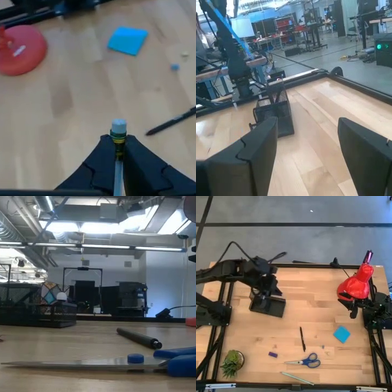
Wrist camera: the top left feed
1. Taking depth into account, what's the distance between the thin pencil seen at 117,133 and the spot at pixel 11,143?
41.6 centimetres
2. does the camera sit more than 100 centimetres from the spot at pixel 40,25
(yes/no)
No
3. Measure the spot at pixel 36,16 to the spot at pixel 165,139, straight line.
46.7 centimetres
4. I'm wondering how far the spot at pixel 40,25 is from the spot at pixel 40,17.
2.0 centimetres
